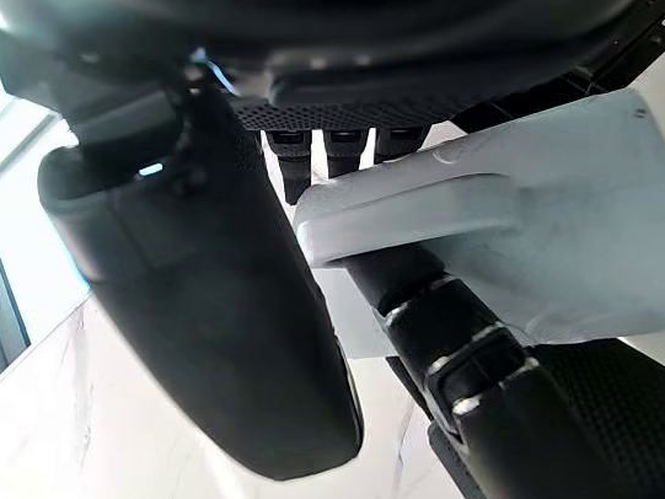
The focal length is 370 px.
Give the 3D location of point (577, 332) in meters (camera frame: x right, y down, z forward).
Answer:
(0.062, 0.021, 0.097)

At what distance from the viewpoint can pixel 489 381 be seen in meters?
0.076

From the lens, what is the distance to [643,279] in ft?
0.292

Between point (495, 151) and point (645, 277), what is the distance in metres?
0.045

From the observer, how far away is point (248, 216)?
0.048 m

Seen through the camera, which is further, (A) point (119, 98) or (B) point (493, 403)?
(B) point (493, 403)

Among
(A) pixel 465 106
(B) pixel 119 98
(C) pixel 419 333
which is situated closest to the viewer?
(B) pixel 119 98

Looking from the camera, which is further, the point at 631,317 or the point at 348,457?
the point at 631,317

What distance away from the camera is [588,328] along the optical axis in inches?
3.78

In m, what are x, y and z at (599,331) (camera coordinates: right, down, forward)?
(0.067, 0.021, 0.096)

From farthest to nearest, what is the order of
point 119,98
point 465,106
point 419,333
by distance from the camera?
point 419,333
point 465,106
point 119,98

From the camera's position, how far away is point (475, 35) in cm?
4.4

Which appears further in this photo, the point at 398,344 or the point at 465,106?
the point at 398,344

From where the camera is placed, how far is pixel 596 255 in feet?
0.289

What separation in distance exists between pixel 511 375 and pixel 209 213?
0.215 feet

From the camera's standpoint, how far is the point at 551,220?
8.7cm

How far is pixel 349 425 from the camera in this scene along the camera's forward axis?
66mm

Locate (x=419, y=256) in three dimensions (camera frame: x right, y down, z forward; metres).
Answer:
(0.021, 0.002, 0.091)

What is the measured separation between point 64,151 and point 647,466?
14.8 centimetres

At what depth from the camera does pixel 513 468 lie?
7.0cm

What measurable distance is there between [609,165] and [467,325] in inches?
1.90

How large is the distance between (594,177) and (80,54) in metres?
0.099
